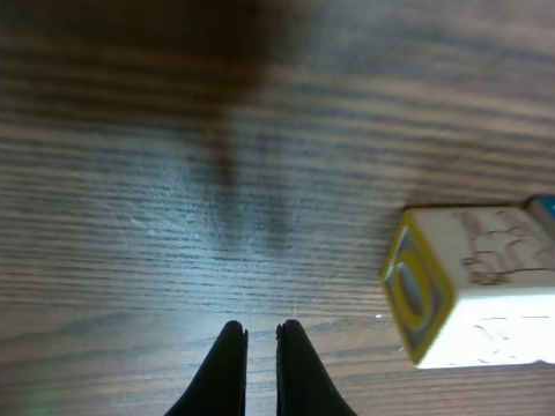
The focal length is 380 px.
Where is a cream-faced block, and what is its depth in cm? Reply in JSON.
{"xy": [485, 287], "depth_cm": 7.6}
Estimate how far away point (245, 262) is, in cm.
10.6
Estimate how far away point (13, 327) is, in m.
0.119
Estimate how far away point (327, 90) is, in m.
0.075
